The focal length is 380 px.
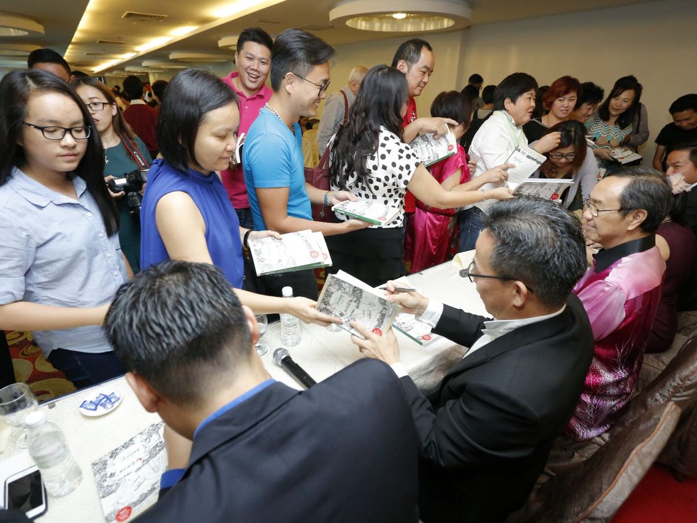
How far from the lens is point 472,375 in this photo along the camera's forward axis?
104 centimetres

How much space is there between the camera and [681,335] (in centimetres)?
220

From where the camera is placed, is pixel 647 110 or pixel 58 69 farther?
pixel 647 110

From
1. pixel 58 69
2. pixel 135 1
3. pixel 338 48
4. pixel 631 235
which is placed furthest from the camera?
pixel 338 48

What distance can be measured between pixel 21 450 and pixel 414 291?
123 cm

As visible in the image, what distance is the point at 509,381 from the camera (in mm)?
922

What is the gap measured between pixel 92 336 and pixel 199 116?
83cm

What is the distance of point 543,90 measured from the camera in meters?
4.70

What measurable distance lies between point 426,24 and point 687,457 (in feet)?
22.3

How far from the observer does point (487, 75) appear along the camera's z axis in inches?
278

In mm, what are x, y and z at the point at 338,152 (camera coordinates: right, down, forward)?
(-51, -562, 1979)

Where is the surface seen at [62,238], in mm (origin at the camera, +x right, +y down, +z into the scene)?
(-886, -70, 1175)

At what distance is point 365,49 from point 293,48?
970 centimetres

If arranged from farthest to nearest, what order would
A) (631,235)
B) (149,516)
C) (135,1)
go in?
(135,1)
(631,235)
(149,516)

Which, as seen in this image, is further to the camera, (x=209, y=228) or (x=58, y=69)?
(x=58, y=69)

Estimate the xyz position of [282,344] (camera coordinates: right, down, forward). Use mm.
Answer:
(-237, 298, 1366)

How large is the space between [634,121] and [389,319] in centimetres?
421

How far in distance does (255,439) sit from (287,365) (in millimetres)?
650

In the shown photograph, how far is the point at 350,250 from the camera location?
7.10ft

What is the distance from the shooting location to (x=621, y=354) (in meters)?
1.44

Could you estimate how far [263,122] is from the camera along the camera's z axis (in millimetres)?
1601

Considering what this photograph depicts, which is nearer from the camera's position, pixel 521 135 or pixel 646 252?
pixel 646 252

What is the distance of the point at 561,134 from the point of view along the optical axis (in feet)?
8.87
